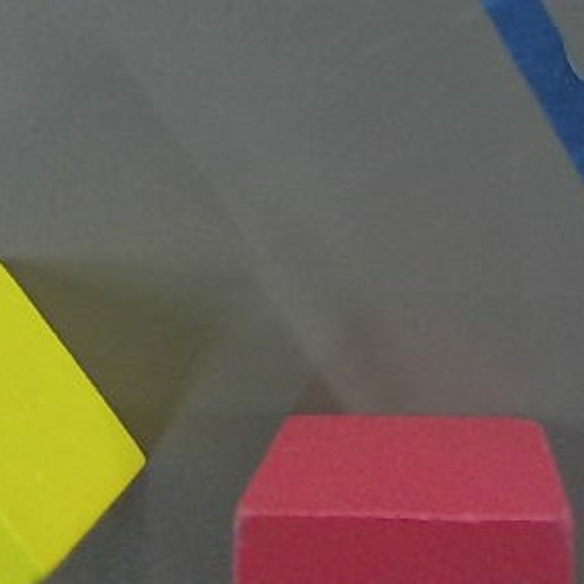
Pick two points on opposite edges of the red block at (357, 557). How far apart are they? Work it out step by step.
Actual size ~ 4.8 cm
Edge pixels: (236, 557), (570, 557)
Size in the image = 570 - 236 = 334 px
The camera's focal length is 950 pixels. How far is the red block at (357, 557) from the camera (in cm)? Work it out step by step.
Distance = focal length * actual size / size in the image = 950 * 4.8 / 334 = 13.7 cm
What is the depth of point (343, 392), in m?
0.187
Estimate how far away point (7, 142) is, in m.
0.185
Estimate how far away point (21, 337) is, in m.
0.175
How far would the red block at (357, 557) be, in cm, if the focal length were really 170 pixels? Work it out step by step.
Distance = focal length * actual size / size in the image = 170 * 4.8 / 334 = 2.4 cm
